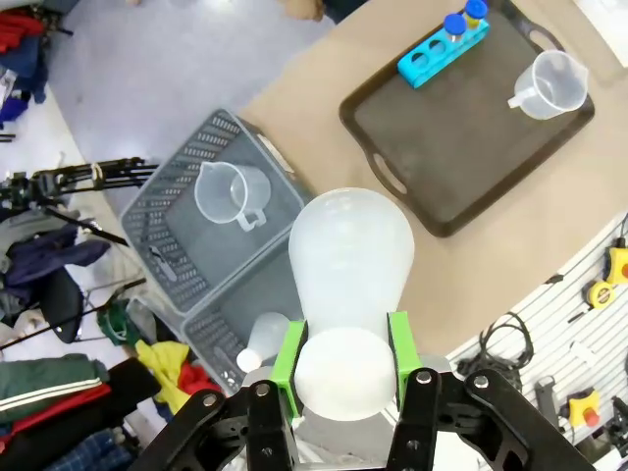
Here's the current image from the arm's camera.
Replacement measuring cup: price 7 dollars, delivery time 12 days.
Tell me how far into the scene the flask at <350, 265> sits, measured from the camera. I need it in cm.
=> 16.7
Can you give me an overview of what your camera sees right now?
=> I am holding a translucent white container between my green fingertips above a tan work surface. A dark tray holds a clear measuring cup and a blue rack with blue-capped tubes, while grey plastic basket storage to the left holds another clear cup and a white bottle. Piles of clothing and some black stands are visible at the left edge, and tools lie on the right.
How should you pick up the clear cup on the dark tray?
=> Grip it gently by its handle or sides and keep it upright.
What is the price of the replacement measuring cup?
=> 7 dollars
